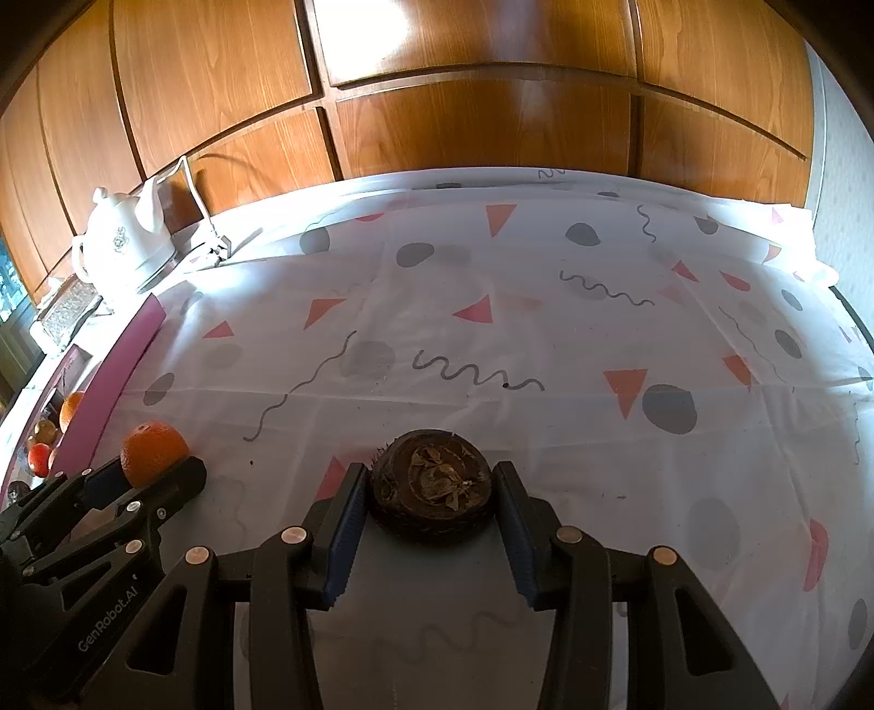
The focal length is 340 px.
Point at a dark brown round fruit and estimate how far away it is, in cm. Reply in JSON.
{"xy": [429, 489], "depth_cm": 10.3}
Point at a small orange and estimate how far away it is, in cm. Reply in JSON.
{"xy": [153, 447], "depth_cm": 11.4}
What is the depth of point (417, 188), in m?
0.358
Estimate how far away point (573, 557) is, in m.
0.066
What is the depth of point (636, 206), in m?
0.221
